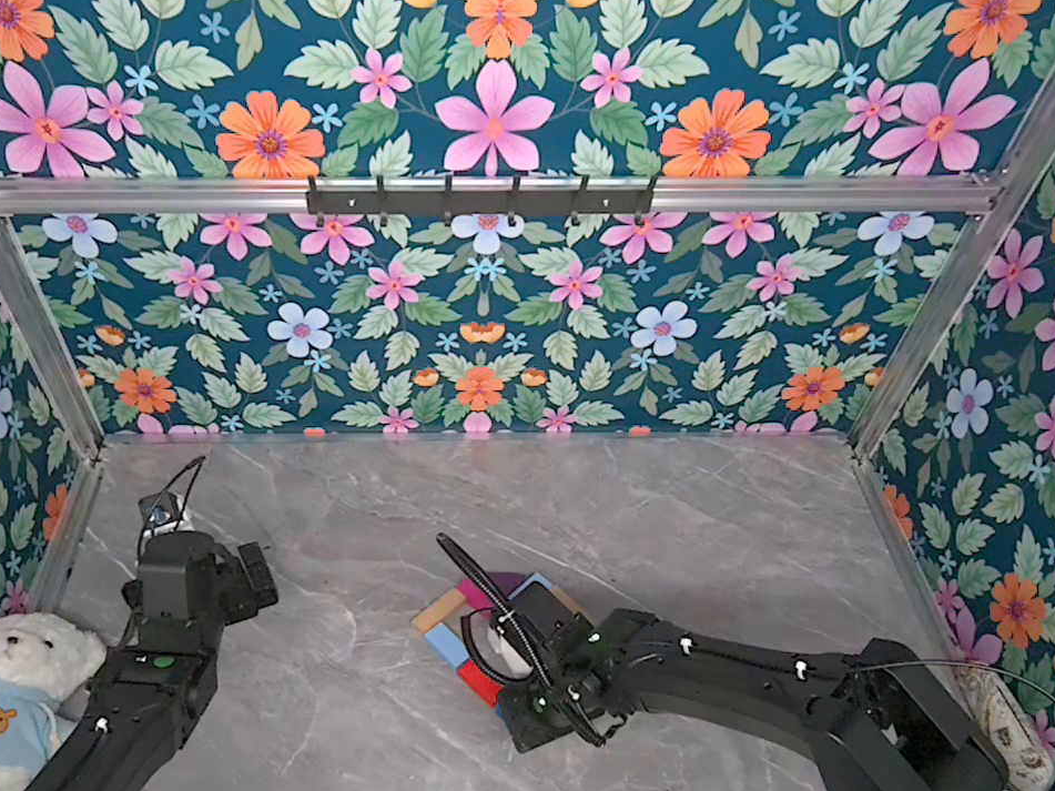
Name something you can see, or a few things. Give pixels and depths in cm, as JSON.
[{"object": "wooden block", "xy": [424, 624], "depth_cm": 100.7}, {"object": "black hook rail", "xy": [337, 193], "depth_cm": 93.9}]
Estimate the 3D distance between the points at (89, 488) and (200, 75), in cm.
60.8
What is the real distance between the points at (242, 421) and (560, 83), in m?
0.654
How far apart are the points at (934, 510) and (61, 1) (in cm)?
120.1
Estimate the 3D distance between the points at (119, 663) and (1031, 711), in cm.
98.6
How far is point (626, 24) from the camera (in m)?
0.821
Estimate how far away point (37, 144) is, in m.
0.920
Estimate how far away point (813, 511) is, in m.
1.143
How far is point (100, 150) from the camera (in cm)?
91.9
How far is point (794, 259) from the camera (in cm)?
103.5
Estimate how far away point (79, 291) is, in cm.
107.0
